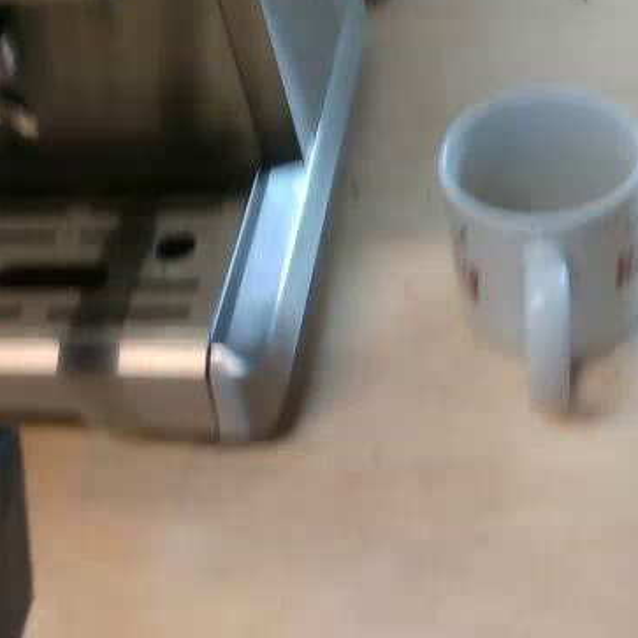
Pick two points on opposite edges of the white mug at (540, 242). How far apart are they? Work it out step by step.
True span ≈ 13.2 cm
Edges: (535, 402), (546, 91)
Span in pixels = √((546 - 535)² + (402 - 91)²) = 311 px
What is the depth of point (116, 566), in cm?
44.0
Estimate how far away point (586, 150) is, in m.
0.460
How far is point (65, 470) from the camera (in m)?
0.479
